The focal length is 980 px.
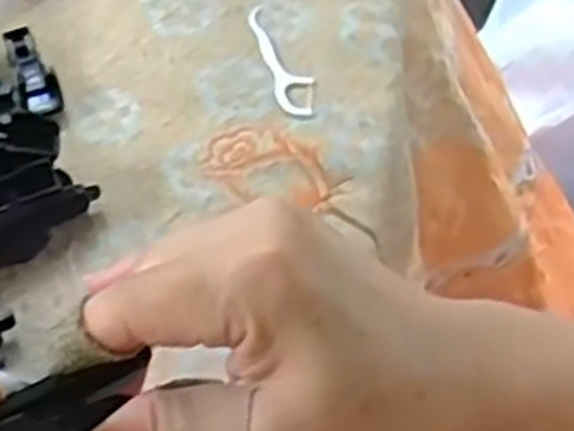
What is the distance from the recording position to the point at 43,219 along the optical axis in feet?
1.164

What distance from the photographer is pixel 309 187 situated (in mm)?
382

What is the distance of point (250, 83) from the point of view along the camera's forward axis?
420mm

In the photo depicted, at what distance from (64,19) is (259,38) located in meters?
0.090

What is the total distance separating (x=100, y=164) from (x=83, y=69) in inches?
2.28

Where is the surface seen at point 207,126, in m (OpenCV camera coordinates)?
(-0.033, -0.036, 0.403)

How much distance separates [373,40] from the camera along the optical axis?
435 mm

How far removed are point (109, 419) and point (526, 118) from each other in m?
0.743

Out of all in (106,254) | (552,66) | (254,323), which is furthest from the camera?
(552,66)

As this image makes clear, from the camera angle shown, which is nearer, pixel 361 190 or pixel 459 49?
pixel 361 190

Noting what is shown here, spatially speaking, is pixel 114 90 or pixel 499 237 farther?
pixel 499 237

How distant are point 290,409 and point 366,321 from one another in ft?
0.097

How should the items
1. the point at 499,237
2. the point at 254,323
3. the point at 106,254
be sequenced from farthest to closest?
the point at 499,237 → the point at 106,254 → the point at 254,323

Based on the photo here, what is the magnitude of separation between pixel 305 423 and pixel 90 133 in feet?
0.655

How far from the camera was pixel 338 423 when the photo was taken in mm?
238

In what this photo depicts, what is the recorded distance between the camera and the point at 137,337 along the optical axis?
0.811 feet

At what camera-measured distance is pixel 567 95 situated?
878mm

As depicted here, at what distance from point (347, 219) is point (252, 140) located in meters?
0.054

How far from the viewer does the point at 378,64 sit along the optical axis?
0.426 meters

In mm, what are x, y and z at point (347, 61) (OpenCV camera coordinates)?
(26, -66, 428)

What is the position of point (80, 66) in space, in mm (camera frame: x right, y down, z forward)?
(-90, -65, 424)

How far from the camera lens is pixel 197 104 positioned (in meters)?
0.411

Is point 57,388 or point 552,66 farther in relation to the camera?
point 552,66
